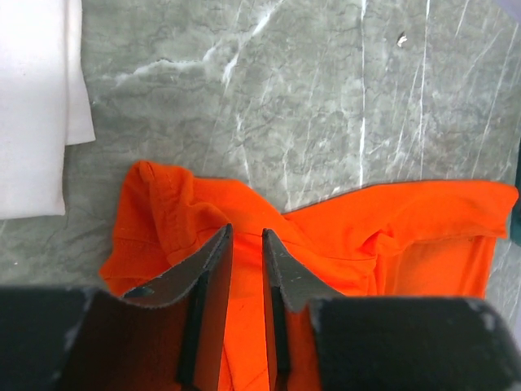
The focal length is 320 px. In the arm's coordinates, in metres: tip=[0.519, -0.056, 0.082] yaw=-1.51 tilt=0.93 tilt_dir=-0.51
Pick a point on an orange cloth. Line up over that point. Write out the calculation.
Orange cloth: pixel (420, 238)
Spot straight below the gripper: (216, 223)
Error right in the image ~ 0.272 m
Error up in the image ~ -0.056 m
Image right, in the arm's axes = (cos(yaw), sin(yaw)) = (cos(-1.51), sin(-1.51)) = (0.061, -0.998)
Image up, in the arm's axes = (-sin(yaw), cos(yaw)) = (0.998, 0.061)
Move = error right * image right + error up * image up = 0.272 * (0.061, -0.998) + (-0.056) * (0.998, 0.061) = (-0.039, -0.275) m
Goal = tip + move = (0.519, -0.056) + (-0.039, -0.275) = (0.480, -0.331) m
Length of the move = sqrt((-0.039)**2 + (-0.275)**2) = 0.278 m
Lined up before the move (within 0.02 m)? 0.278 >= 0.02, so no
